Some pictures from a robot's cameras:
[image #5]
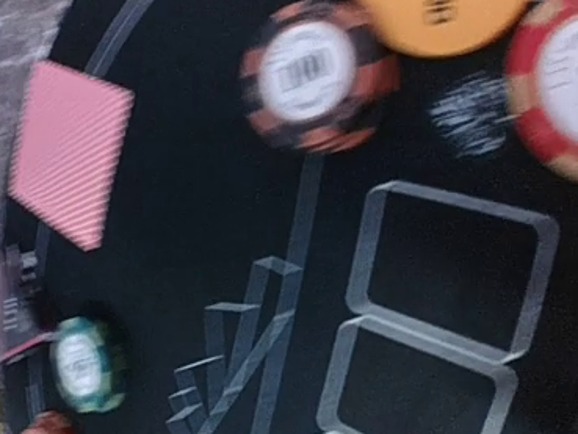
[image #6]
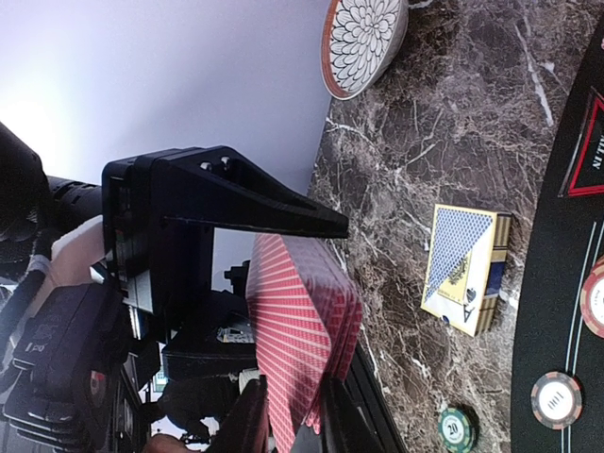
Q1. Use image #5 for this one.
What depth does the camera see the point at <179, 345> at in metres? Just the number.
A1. 0.180

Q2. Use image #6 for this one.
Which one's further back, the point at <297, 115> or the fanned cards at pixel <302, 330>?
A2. point at <297, 115>

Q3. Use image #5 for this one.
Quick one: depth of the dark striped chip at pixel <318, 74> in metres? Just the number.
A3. 0.134

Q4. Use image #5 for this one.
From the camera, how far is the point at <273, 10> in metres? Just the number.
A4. 0.156

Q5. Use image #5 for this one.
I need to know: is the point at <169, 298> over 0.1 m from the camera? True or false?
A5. True

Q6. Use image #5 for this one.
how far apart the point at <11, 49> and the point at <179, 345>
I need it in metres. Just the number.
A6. 0.209

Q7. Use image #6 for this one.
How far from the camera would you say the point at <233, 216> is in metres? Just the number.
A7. 0.119

